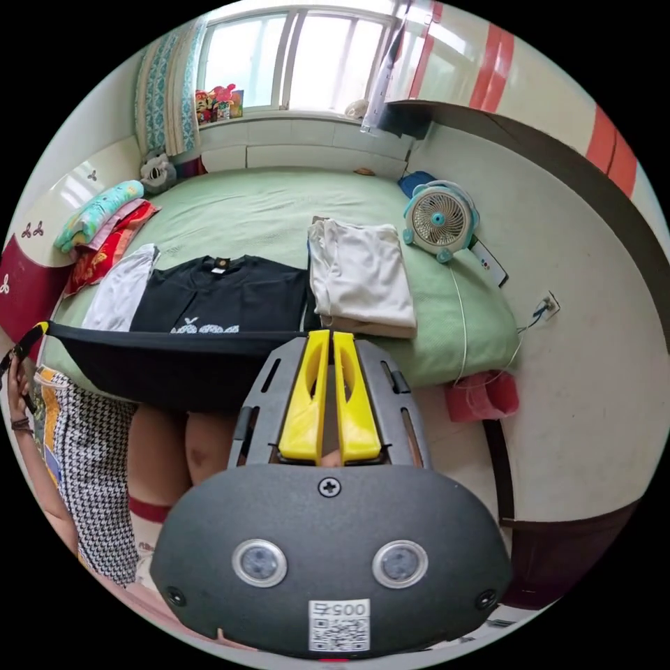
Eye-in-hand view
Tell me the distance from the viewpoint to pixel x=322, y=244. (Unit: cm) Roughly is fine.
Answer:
Roughly 41 cm.
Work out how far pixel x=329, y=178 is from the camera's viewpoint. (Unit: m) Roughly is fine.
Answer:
Somewhere near 1.01 m.
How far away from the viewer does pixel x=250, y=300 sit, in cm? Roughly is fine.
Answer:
I'd estimate 45 cm.
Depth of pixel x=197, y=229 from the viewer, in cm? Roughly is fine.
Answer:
I'd estimate 58 cm.
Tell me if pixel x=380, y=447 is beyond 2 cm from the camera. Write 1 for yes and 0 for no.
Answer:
1
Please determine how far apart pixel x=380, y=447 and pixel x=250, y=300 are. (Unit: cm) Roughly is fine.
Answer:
~48 cm
